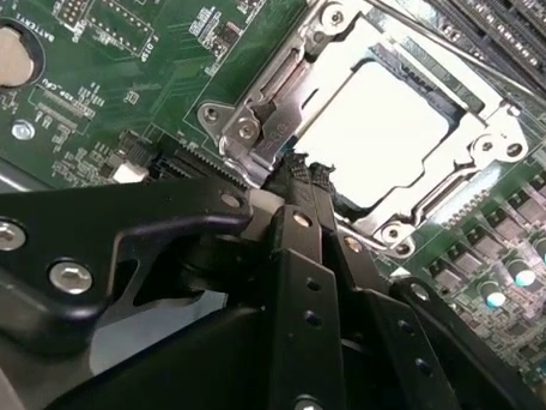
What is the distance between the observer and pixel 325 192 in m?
0.15

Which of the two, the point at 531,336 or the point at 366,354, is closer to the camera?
the point at 366,354

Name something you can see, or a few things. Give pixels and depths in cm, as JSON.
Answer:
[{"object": "green motherboard", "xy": [184, 0], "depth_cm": 14.9}, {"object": "cpu cover", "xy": [363, 108], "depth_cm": 15.7}, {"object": "round coin battery", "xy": [1, 54], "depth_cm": 15.2}]

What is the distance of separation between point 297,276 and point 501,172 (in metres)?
0.12

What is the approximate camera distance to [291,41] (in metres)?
0.15

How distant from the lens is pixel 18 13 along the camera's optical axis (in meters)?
0.15

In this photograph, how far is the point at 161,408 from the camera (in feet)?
0.20

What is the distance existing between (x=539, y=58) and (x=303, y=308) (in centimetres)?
12.7

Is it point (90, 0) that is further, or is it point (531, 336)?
point (531, 336)

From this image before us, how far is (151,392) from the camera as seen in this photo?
63 mm

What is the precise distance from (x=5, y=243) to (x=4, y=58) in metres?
0.11

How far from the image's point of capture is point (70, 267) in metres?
0.07

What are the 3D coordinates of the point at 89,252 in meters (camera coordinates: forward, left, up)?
(0.075, 0.029, -0.008)

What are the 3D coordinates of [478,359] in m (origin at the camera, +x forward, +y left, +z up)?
(0.100, -0.044, -0.033)

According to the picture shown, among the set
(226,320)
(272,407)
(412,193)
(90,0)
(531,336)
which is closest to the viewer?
(272,407)

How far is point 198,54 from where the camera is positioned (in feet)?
0.52

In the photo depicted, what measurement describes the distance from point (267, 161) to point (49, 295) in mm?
113

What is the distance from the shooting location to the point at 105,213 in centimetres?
8.5
